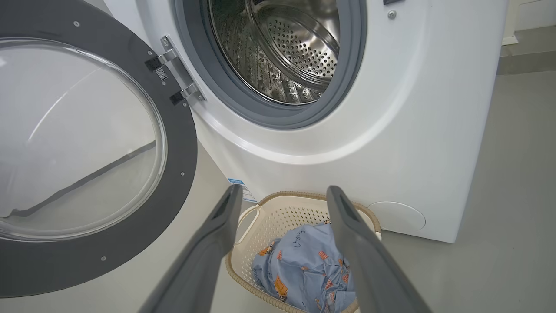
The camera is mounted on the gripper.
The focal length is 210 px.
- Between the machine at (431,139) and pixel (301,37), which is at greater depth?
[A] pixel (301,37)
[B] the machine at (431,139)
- A
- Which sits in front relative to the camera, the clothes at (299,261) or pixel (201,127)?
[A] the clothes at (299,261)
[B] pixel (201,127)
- A
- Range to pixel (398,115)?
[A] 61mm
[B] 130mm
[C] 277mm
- C
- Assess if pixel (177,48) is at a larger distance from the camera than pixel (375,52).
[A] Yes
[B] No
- A
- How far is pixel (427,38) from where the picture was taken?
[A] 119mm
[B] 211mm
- B
